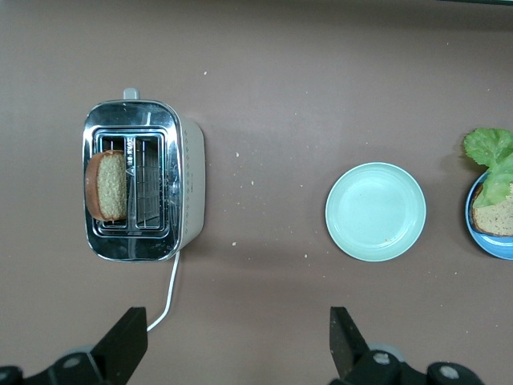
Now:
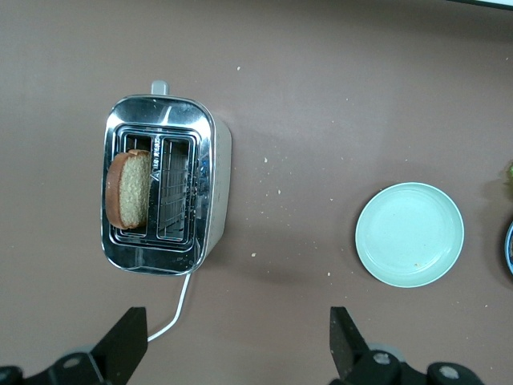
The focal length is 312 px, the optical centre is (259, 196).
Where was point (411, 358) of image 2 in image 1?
[391, 330]
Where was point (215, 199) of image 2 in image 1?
[187, 189]
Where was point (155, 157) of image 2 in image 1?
[129, 155]
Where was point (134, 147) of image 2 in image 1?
[110, 149]
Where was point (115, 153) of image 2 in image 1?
[92, 154]
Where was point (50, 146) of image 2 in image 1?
[38, 159]
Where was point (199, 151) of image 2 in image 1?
[167, 145]
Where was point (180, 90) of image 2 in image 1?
[153, 96]
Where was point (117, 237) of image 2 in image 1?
[100, 230]
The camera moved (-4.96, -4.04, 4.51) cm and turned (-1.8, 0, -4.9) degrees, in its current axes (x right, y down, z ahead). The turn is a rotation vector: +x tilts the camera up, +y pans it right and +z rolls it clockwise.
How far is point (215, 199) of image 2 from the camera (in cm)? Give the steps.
Same point in image 1: (187, 189)
Lens distortion: small
Corrected for the turn = (187, 189) rotated by (1.8, 0, 4.9) degrees = (188, 173)
Shift in x = 188 - 215 = -27 px
Pixels from centre = 188 - 259 = -71 px
Depth = (focal length * move right - pixels from centre * move ahead) / shift = (312 * (-4.96) - (-71) * 4.51) / (-27) = (-1547.52 - (-320.21)) / (-27) = -1227.31 / (-27) = 45.5 cm
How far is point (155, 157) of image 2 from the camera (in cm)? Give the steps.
Same point in image 1: (129, 155)
Lens distortion: small
Corrected for the turn = (129, 155) rotated by (1.8, 0, 4.9) degrees = (133, 134)
Shift in y = 134 - 157 = -23 px
Pixels from centre = 134 - 196 = -62 px
Depth = (focal length * move down - pixels from centre * move ahead) / shift = (312 * (-4.04) - (-62) * 4.51) / (-23) = (-1260.48 - (-279.62)) / (-23) = -980.86 / (-23) = 42.6 cm
